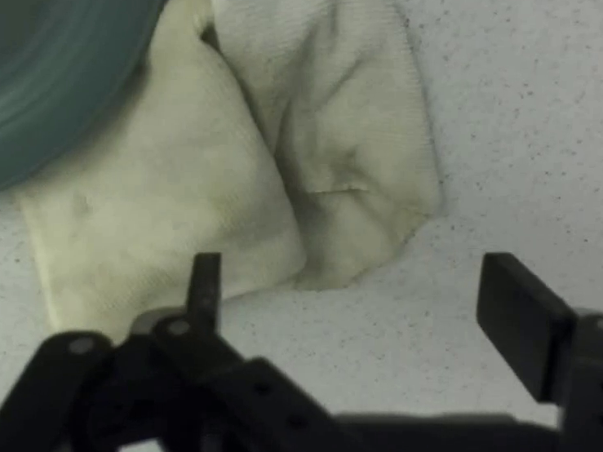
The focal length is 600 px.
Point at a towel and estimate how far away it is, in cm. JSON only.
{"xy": [255, 161], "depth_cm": 22.5}
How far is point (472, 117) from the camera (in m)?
0.260
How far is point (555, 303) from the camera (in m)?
0.130
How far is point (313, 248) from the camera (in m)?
0.277
